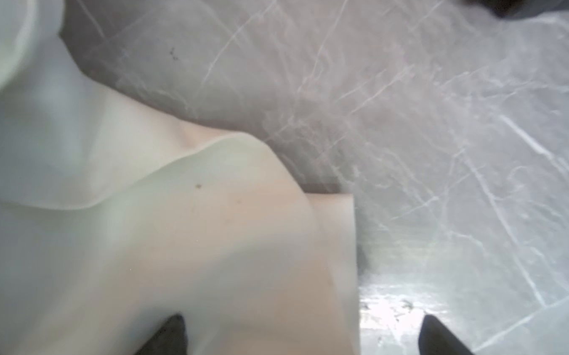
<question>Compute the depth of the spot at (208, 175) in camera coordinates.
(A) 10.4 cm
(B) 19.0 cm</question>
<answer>(A) 10.4 cm</answer>
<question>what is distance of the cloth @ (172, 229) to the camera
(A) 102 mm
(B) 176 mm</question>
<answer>(A) 102 mm</answer>
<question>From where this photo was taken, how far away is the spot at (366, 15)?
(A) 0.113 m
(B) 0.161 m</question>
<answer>(A) 0.113 m</answer>
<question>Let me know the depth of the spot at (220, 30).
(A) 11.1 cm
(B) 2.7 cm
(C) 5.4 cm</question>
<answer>(A) 11.1 cm</answer>
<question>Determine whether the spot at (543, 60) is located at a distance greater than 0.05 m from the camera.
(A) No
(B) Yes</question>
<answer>(B) Yes</answer>
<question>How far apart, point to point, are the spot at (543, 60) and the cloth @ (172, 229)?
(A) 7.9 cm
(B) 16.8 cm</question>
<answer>(B) 16.8 cm</answer>
